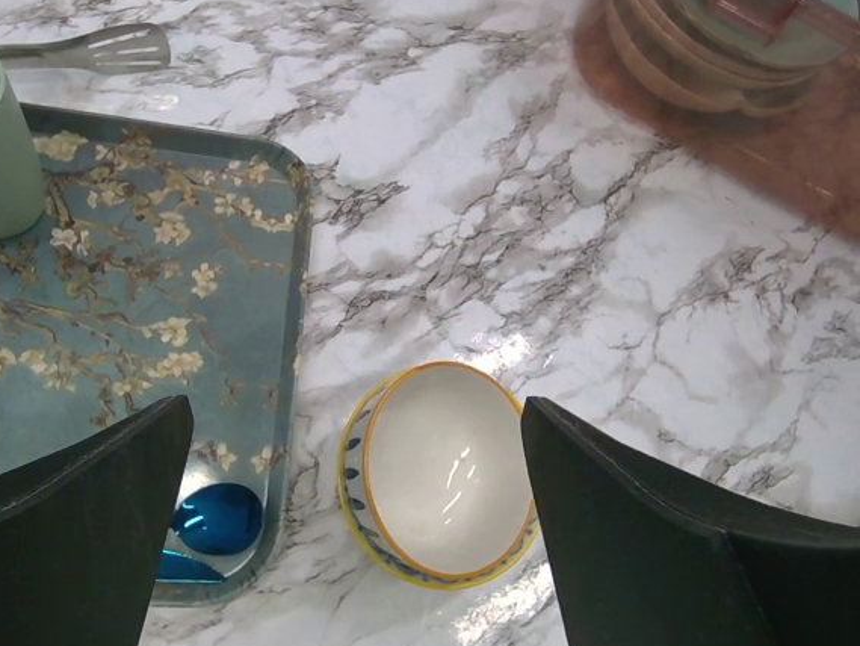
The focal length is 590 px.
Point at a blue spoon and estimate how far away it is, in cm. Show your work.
Location: (216, 519)
Opposite edges: (216, 484), (216, 554)
Size in pixels = 554 - 484 = 70 px
Actual size: about 3.7 cm
Depth = focal length * actual size / size in pixels = 590 * 3.7 / 70 = 31.2 cm
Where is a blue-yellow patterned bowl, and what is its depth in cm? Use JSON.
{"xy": [434, 489], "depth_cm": 36.9}
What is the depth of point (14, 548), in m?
0.079
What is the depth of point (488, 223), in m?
0.455
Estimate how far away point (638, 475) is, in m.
0.092
